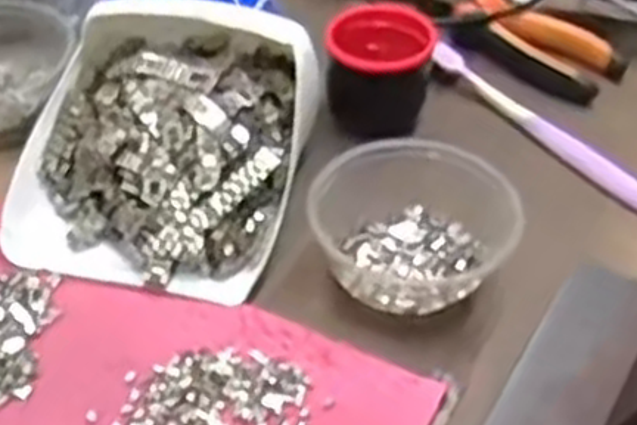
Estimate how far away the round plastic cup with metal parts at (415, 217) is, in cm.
53.9
